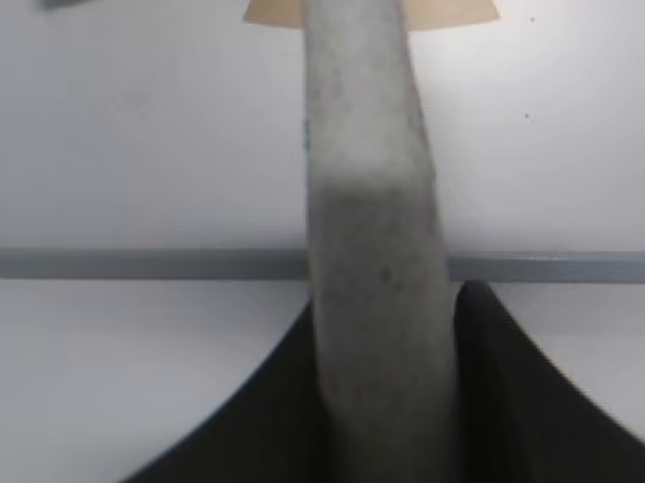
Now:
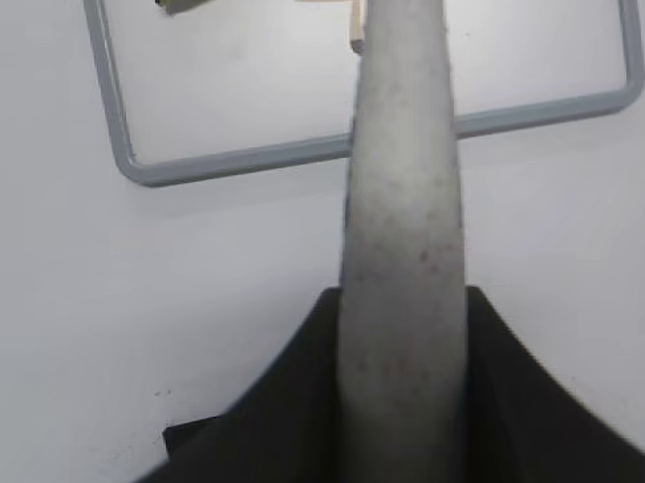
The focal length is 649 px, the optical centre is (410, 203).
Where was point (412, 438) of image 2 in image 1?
moved
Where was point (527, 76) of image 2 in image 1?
[628, 202]
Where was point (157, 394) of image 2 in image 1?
out of view
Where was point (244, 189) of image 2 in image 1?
[140, 304]
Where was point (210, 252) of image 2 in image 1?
[77, 391]
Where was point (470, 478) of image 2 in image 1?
on the gripper
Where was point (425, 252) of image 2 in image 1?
moved
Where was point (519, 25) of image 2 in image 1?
[629, 114]
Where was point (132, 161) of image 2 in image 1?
out of view
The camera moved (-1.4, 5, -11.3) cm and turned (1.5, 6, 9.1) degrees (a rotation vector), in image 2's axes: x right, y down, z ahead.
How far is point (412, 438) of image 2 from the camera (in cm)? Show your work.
Same point in image 1: it moved, so can't triangulate
Depth ≈ 8.3 cm
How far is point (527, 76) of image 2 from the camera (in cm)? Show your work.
Same point in image 1: (628, 202)
Lens distortion: small
Without the rotation = (628, 202) rotated by (-1.5, -6, -9.1) degrees = (553, 191)
Shift in y = 191 - 76 = 115 px
Pixels from centre = 191 - 203 = -12 px
Depth = (focal length * move down - pixels from centre * move ahead) / shift = (649 * 5 - (-12) * (-11.3)) / 115 = (3245 - 135.6) / 115 = 3109.4 / 115 = 27.0 cm
